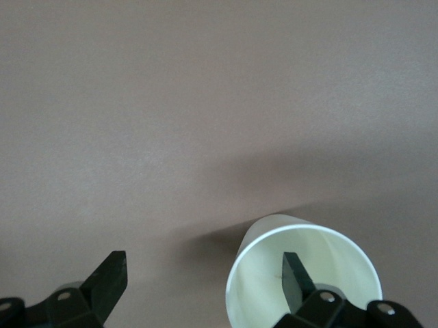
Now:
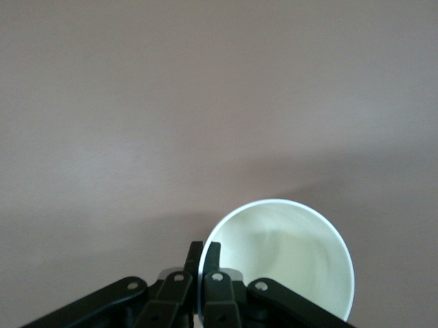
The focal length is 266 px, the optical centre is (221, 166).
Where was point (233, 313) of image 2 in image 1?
on the gripper
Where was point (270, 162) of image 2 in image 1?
[346, 70]
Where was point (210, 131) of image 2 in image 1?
[272, 41]
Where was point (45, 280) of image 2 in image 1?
[100, 232]
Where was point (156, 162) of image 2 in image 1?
[213, 84]
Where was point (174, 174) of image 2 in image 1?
[236, 95]
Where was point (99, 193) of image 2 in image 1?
[151, 126]
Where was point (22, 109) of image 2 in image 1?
[54, 40]
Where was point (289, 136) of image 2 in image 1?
[365, 37]
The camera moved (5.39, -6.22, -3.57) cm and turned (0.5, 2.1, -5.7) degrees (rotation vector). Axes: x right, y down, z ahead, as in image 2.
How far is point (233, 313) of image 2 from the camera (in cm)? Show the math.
Match in image 1: it moves with the camera, so can't triangulate
Depth ≈ 8.8 cm
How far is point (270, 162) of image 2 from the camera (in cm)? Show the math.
Match in image 1: (346, 70)
Lens distortion: small
Corrected for the turn = (346, 70) rotated by (-0.5, -2.1, 5.7) degrees = (343, 86)
Disparity in y = 86 − 162 = -76 px
Pixels from centre = 86 − 166 = -80 px
Depth = (focal length × move down − pixels from centre × move ahead) / disparity = (266 × (-6.22) − (-80) × (-3.57)) / (-76) = (-1654.52 − 285.6) / (-76) = -1940.12 / (-76) = 25.5 cm
